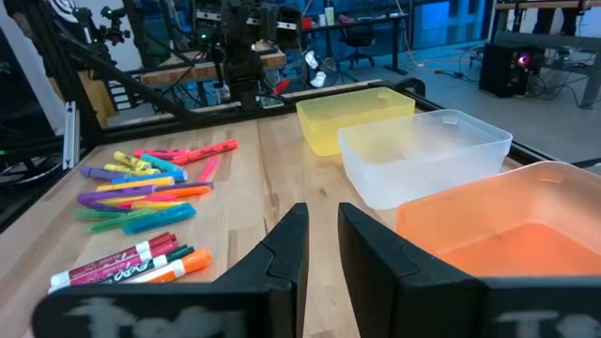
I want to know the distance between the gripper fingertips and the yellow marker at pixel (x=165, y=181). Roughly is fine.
42 cm
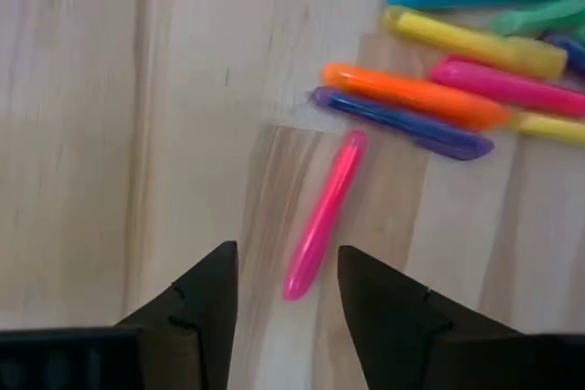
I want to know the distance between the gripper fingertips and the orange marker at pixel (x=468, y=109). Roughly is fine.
12 cm
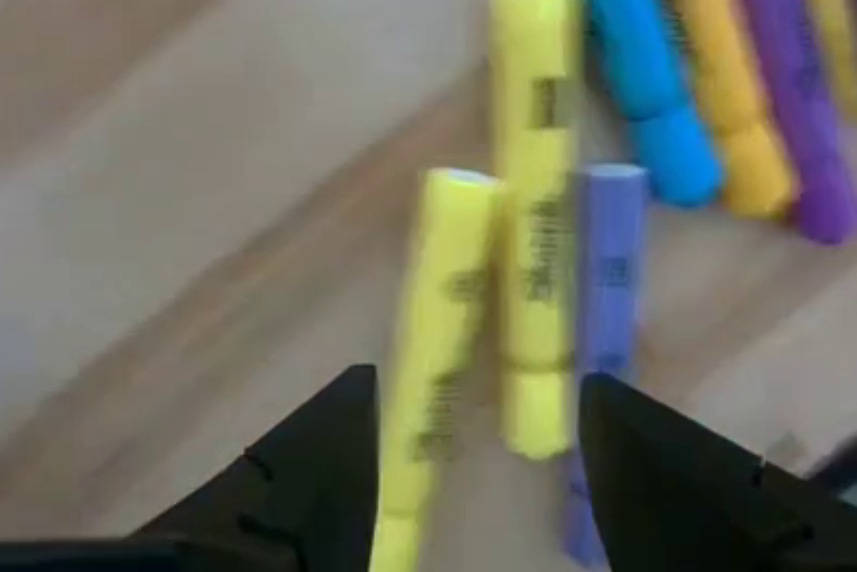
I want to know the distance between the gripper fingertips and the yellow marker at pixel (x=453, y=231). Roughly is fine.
6 cm
